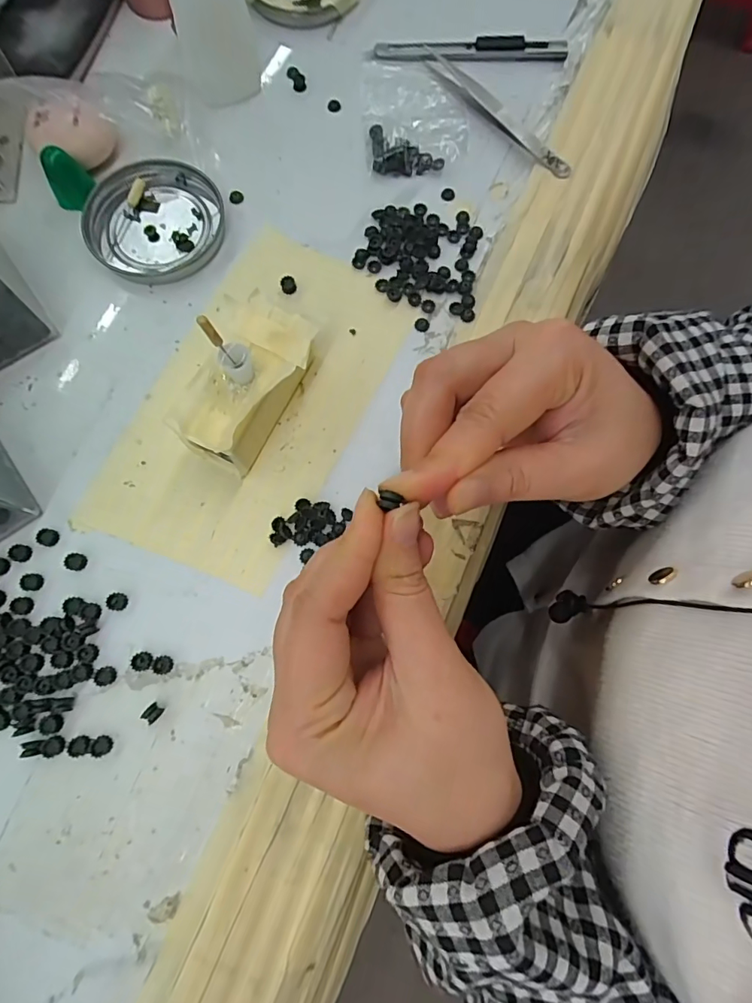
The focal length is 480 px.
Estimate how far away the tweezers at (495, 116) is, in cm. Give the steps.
Edges: (429, 53), (570, 174)
Physical size parallel to the image plane ≈ 11.8 cm
Apparent size = √((570 - 429)² + (174 - 53)²) = 186 px
Distance = focal length × physical size / apparent size = 480 × 11.8 / 186 = 30.5 cm
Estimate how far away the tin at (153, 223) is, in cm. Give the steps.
Edges: (80, 222), (225, 222)
Physical size parallel to the image plane ≈ 8.6 cm
Apparent size = 225 - 80 = 145 px
Distance = focal length × physical size / apparent size = 480 × 8.6 / 145 = 28.5 cm
